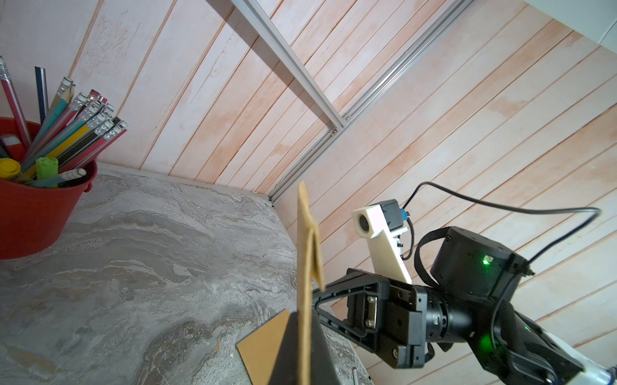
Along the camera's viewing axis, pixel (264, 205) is 77.7 cm out.
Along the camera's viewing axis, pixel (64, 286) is 26.3 cm out.
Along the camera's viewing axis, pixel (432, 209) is 65.5 cm out.
